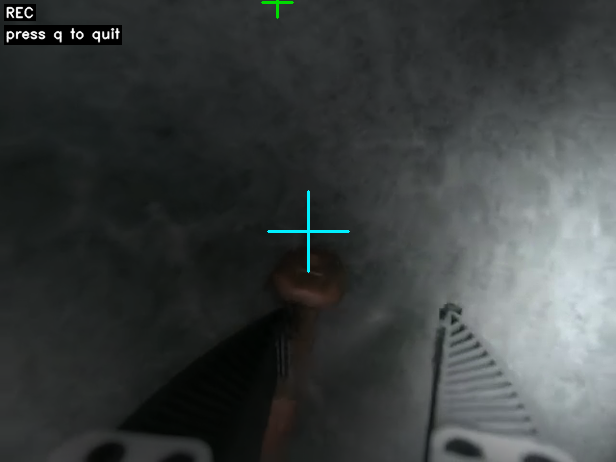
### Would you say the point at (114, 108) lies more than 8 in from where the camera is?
no

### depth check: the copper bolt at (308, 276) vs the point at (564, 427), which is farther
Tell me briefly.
The farther one is the point at (564, 427).

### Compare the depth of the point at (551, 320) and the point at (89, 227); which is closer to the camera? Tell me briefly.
The point at (89, 227) is in front.

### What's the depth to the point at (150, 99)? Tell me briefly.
Approximately 3.9 in.

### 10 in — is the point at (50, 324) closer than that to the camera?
yes

